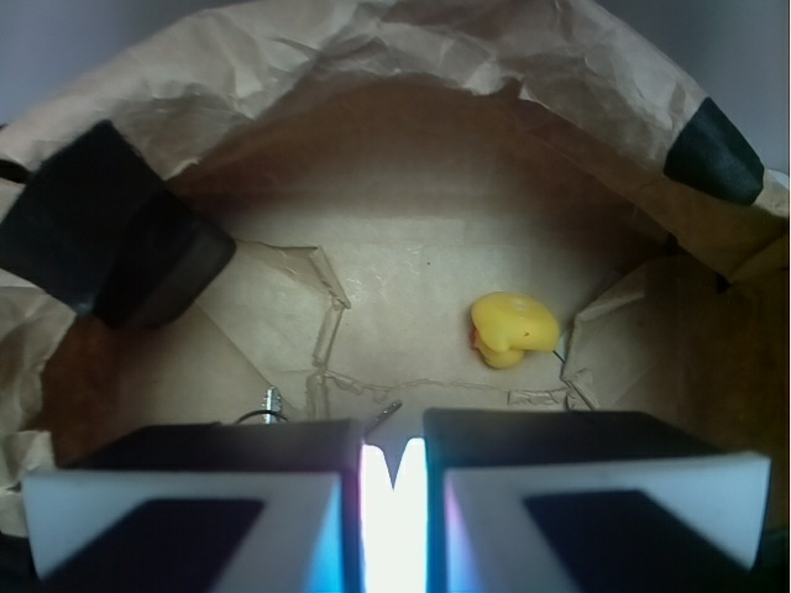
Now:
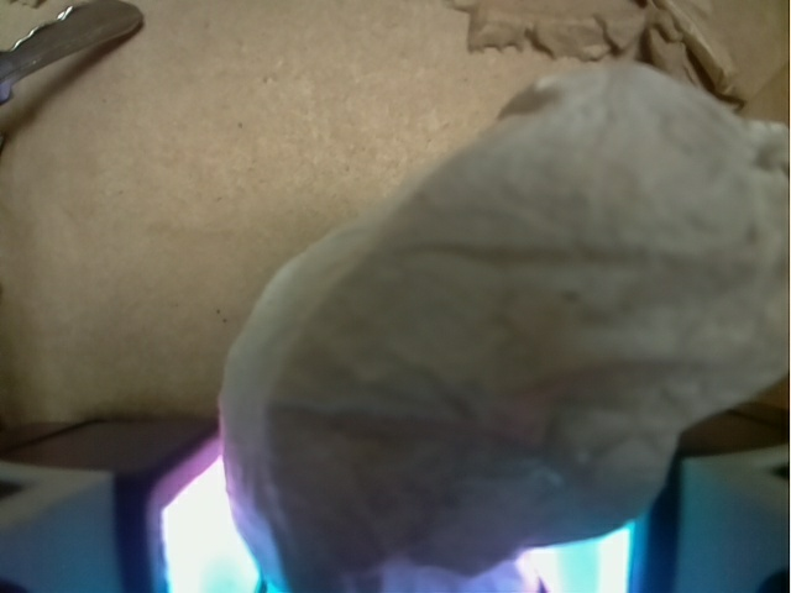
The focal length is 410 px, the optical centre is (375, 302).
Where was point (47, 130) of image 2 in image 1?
[371, 437]
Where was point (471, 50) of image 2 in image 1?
[508, 404]
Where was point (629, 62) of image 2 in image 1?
[561, 406]
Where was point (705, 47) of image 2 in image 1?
[588, 396]
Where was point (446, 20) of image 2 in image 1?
[500, 396]
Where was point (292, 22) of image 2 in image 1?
[452, 401]
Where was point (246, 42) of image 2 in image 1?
[437, 408]
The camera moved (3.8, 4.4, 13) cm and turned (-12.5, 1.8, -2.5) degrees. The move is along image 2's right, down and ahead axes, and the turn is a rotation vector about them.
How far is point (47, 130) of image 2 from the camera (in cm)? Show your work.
Same point in image 1: (371, 437)
Lens distortion: too large to triangulate
Estimated depth ≈ 5.4 cm
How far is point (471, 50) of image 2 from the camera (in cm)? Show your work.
Same point in image 1: (508, 404)
Lens distortion: too large to triangulate
Estimated depth ≈ 5.6 cm
